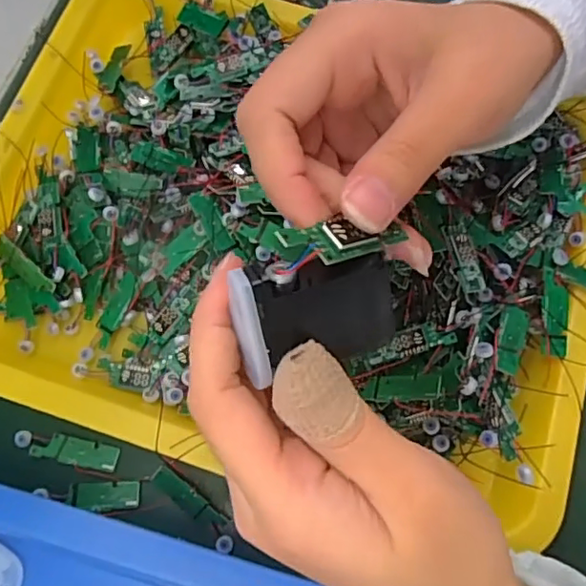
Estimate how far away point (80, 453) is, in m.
0.28
